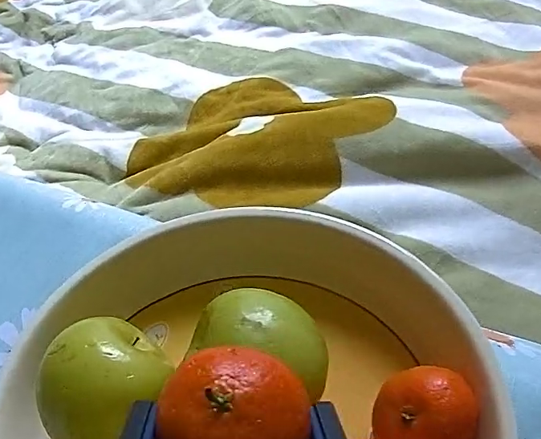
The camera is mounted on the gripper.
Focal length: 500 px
What's the difference between how far the spot at (536, 170) is and how far the cream ceramic bowl at (485, 388) is from the camera in cm? Just the number.
33.0
Distance of the round orange mandarin at (233, 421) from the lens in cm? Just the number.
9.7
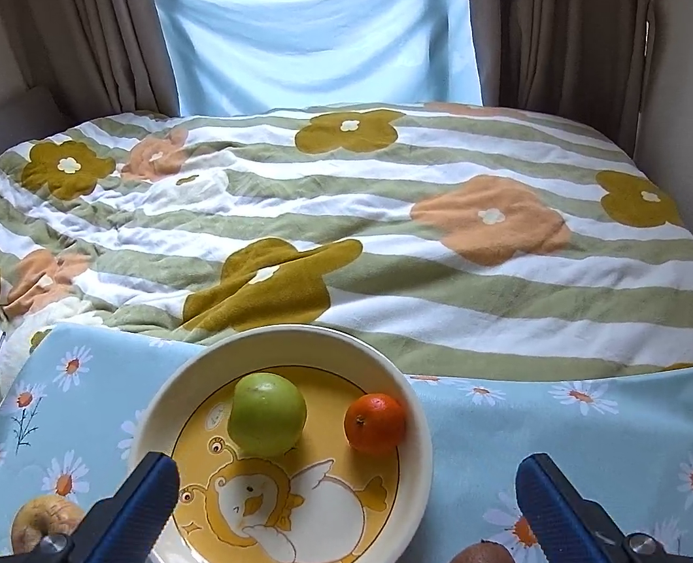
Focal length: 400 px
What's the difference between how far the spot at (307, 264) is and how far the bowl at (412, 526) is from the camera in cm? Just the number.
44.8
Distance of the spot at (612, 443) from the lens in cm? Just the number.
22.6
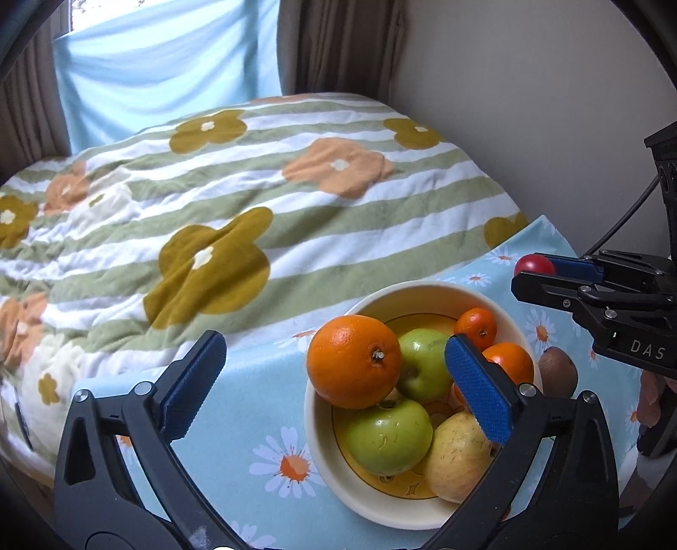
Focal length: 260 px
What's the difference between how far the quilt at (237, 185) is and how far the cream ceramic bowl at (326, 440) is from the camera in cm? Just the number.
43.1
Distance of the spot at (275, 110) from the lens in cm? Just the number.
79.2
